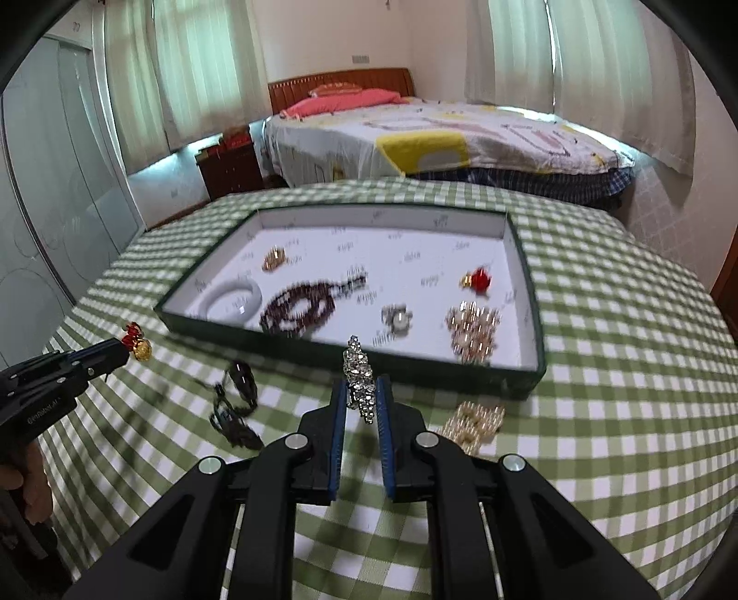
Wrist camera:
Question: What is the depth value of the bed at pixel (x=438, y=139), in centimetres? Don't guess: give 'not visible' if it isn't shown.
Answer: 49.8 centimeters

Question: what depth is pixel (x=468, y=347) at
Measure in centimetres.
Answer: 18.5 centimeters

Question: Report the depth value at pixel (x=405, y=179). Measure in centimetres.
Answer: 49.1 centimeters

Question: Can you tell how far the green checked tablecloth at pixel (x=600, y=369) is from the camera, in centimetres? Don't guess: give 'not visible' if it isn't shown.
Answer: 15.7 centimeters

